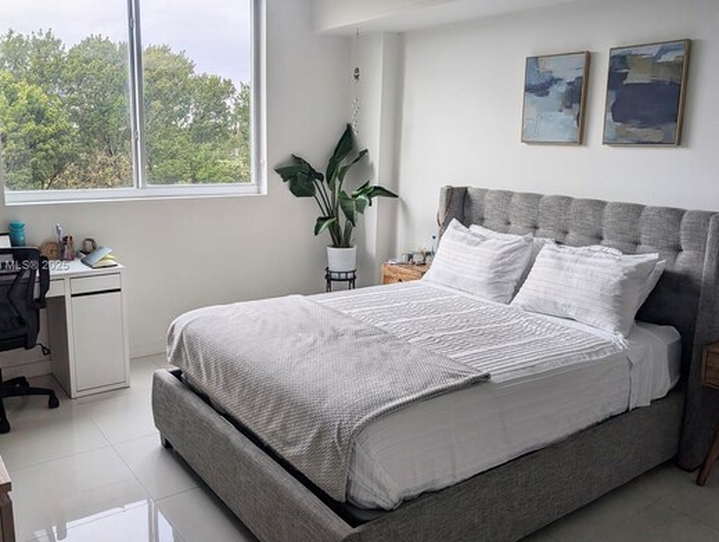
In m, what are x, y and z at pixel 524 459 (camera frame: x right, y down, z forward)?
(0.60, 0.69, 2.28)

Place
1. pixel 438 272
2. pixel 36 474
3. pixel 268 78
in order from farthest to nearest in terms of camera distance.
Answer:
1. pixel 268 78
2. pixel 438 272
3. pixel 36 474

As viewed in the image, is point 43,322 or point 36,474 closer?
point 36,474

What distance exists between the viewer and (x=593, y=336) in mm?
2837

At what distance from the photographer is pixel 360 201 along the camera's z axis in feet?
15.3

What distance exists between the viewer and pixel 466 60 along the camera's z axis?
13.8 feet

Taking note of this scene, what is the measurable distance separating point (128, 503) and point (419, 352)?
4.54 ft

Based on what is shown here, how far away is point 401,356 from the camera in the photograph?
243 centimetres

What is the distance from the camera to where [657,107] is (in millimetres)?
3194

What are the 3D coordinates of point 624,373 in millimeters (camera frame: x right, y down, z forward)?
(1134, 440, 2679)

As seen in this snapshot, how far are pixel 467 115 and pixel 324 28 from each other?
1.30 m

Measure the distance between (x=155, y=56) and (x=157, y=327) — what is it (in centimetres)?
191

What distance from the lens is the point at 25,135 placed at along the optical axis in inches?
147

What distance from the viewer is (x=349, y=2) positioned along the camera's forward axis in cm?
427

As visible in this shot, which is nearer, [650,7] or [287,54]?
[650,7]

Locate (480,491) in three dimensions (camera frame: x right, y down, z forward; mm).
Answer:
(411, 754, 2119)

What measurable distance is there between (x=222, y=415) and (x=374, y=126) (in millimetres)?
2907

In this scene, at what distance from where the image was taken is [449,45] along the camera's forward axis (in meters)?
4.31

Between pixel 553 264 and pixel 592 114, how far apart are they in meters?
0.94

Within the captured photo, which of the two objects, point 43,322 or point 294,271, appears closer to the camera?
point 43,322

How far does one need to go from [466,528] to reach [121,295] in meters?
2.48

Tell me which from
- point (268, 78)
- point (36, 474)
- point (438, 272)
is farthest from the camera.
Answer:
point (268, 78)

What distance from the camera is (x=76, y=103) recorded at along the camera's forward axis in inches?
153
